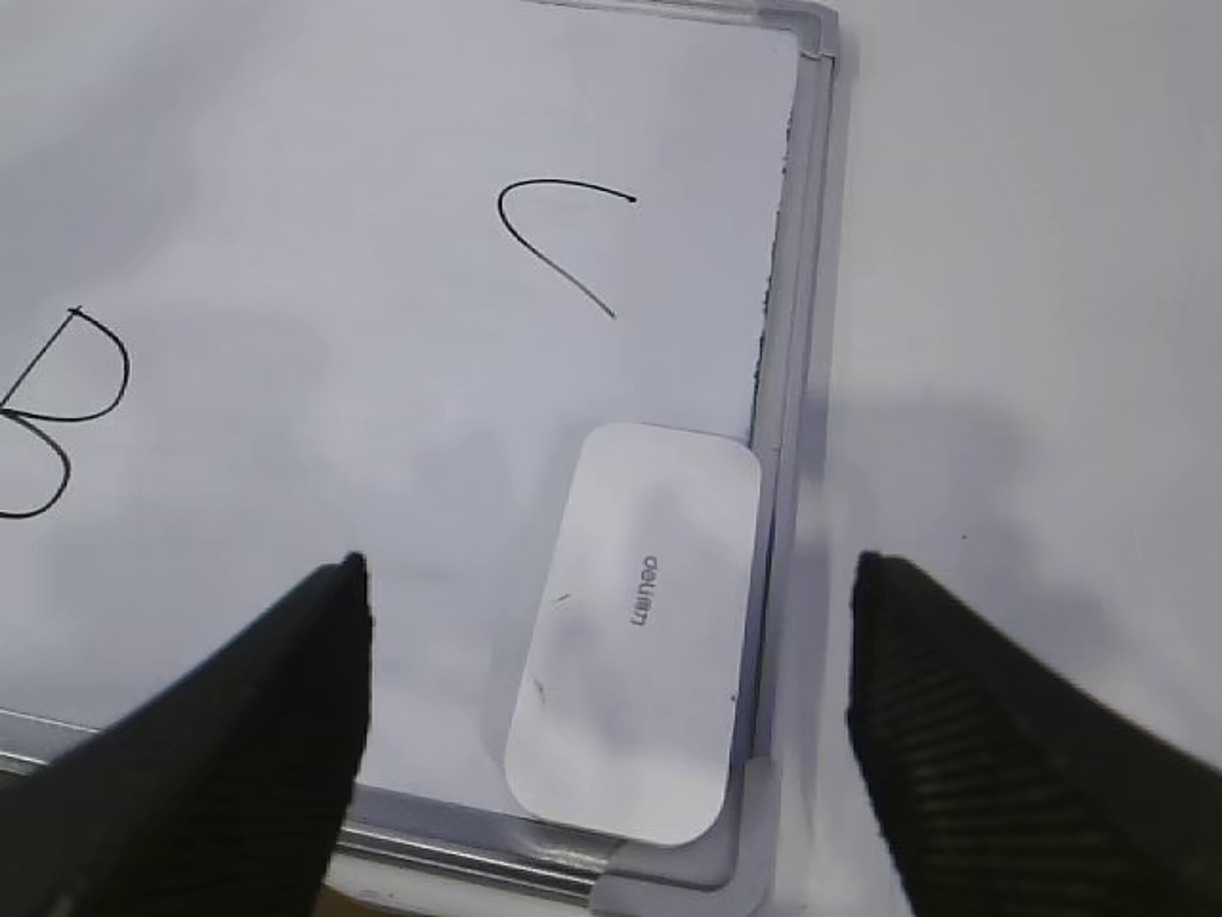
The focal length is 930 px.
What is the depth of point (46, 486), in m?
0.339
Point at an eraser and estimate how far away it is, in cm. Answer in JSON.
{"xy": [636, 633], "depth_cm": 27.3}
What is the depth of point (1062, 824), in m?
0.072
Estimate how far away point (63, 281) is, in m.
0.396
